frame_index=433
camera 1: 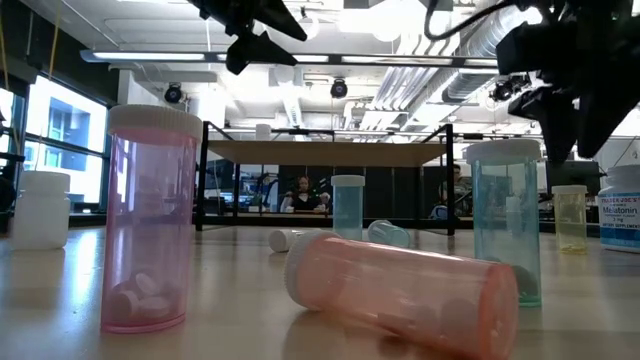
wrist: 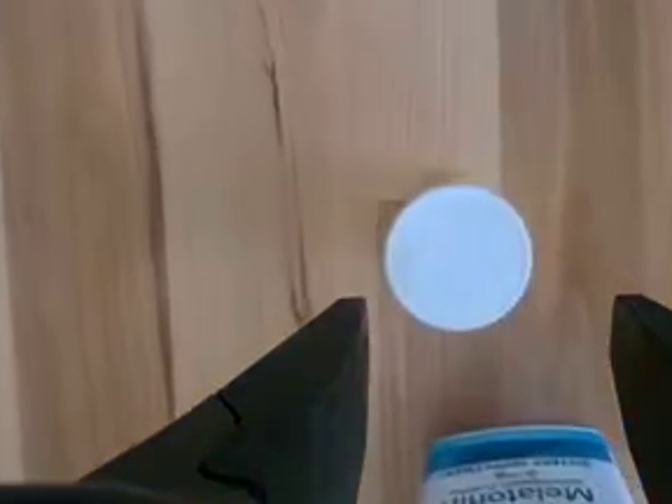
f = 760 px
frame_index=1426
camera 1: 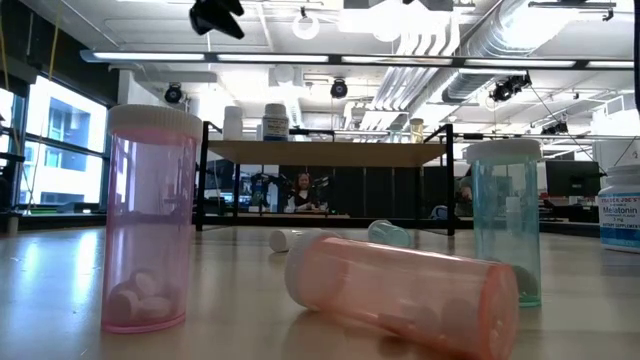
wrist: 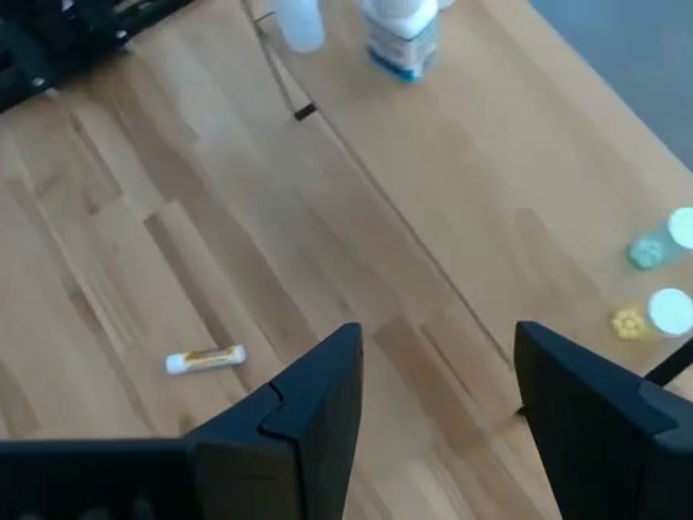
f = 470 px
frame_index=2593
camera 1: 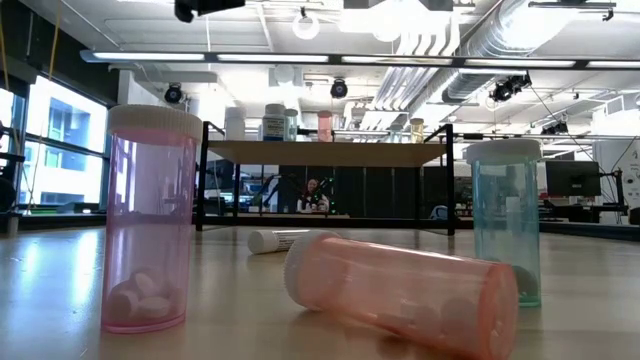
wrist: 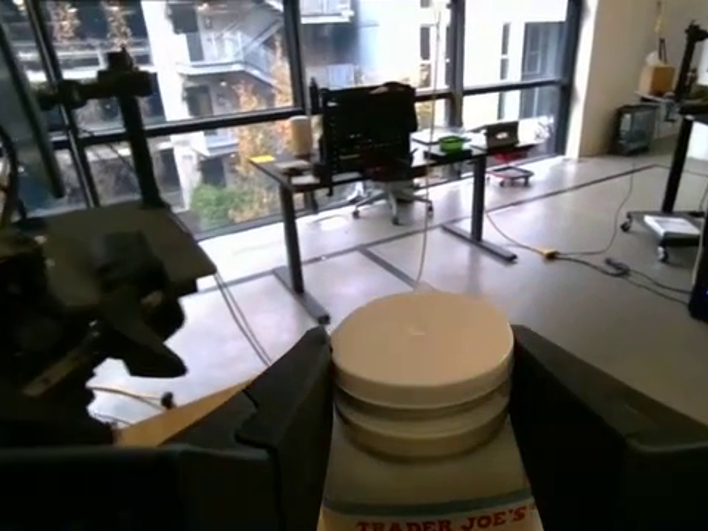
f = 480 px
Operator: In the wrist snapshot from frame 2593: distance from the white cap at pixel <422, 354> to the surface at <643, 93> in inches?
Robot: approximately 141.7 inches
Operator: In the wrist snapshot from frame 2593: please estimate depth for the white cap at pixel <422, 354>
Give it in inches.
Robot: approximately 3.6 inches
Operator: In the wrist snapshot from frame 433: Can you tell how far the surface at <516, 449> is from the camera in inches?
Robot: approximately 7.2 inches
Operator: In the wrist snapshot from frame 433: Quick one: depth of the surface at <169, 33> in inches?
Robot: approximately 7.7 inches
